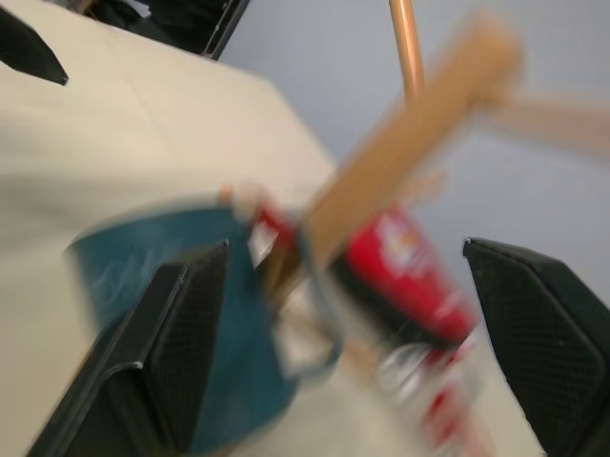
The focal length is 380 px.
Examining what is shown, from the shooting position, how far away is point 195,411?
0.254ft

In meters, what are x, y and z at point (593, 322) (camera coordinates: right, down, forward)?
(0.049, 0.016, 0.062)

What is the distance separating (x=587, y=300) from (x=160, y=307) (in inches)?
2.99

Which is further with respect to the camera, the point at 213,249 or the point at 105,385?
the point at 213,249

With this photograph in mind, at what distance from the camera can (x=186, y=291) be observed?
70 mm

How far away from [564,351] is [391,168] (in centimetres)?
8.8

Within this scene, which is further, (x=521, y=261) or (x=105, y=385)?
(x=521, y=261)

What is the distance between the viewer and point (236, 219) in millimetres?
141

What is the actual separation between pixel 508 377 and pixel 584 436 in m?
0.019

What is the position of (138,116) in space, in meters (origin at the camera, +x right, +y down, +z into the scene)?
(-0.190, -0.132, 0.441)

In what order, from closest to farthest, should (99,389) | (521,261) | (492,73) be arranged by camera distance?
(99,389), (521,261), (492,73)

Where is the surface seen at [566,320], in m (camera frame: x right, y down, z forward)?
(0.046, 0.016, 0.064)

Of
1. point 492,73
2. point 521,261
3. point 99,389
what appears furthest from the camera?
point 492,73

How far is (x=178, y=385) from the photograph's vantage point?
0.067 metres

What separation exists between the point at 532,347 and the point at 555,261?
19 mm

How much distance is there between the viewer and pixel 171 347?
6.4cm

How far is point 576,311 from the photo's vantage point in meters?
0.063

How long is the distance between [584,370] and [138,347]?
7.3cm

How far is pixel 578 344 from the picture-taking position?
0.203 ft

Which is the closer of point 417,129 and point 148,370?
point 148,370

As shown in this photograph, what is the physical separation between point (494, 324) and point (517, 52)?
8.9cm

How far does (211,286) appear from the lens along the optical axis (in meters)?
0.085

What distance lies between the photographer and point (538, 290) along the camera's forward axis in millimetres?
70
